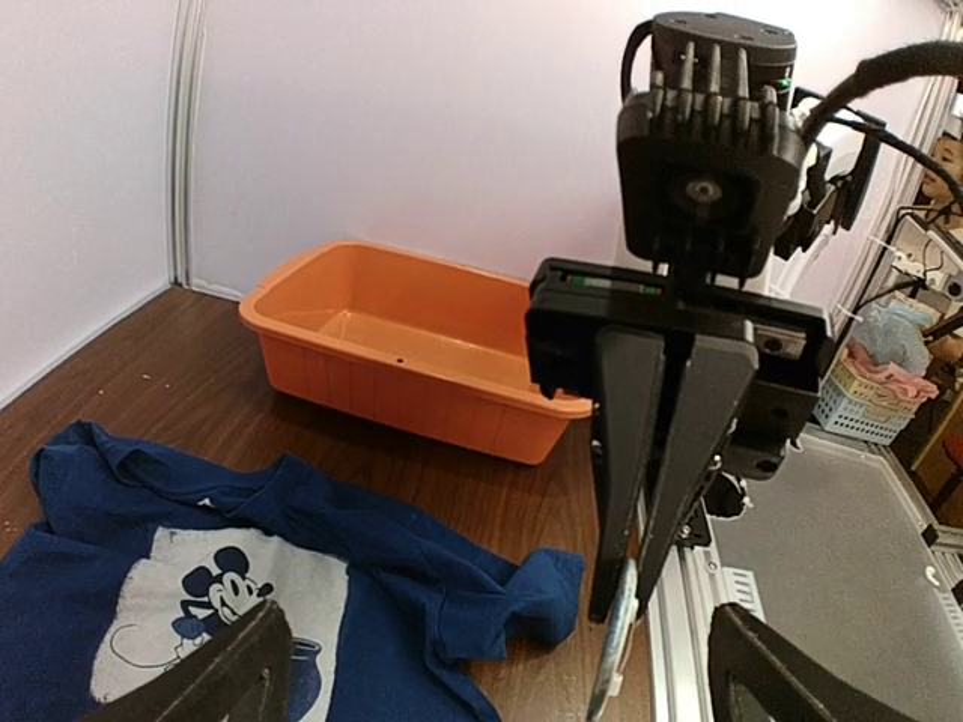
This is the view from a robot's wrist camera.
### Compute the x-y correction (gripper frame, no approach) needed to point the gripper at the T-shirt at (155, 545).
Left: 27.6 cm; down: 17.4 cm.

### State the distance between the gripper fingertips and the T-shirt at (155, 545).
37.2 cm.

